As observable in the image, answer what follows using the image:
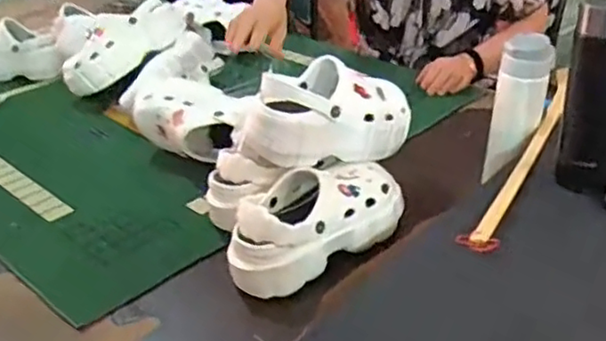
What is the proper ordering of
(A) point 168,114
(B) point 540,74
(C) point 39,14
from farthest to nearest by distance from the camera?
(C) point 39,14 > (A) point 168,114 > (B) point 540,74

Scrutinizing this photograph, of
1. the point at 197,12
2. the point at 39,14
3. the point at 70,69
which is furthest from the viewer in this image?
the point at 39,14

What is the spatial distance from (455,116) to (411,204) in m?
0.324

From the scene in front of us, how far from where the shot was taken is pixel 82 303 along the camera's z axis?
2.995 ft

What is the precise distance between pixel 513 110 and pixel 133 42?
718 mm

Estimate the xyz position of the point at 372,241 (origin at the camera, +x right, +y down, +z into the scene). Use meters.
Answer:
(0.087, 0.089, 0.832)

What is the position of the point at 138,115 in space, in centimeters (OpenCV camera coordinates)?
(-25.4, -8.5, 103.0)

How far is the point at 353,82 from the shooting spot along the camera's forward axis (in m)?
0.858

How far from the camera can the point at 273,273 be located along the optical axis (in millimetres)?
755

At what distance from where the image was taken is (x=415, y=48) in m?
1.449

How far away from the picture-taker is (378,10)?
1442mm

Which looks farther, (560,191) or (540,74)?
(540,74)

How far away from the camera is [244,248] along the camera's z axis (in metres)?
0.750

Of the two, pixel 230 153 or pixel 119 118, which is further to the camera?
pixel 119 118

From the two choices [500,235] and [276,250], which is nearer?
[500,235]

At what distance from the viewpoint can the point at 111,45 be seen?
1.233 m

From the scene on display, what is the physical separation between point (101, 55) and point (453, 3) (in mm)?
722

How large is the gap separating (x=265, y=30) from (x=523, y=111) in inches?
18.60

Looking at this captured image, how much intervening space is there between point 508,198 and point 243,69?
738 mm

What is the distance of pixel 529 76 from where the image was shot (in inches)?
33.21

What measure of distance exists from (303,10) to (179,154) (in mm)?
1332

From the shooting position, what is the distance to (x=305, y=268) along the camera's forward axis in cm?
77.8

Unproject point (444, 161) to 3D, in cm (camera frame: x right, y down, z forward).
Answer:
(21.7, -1.4, 101.0)
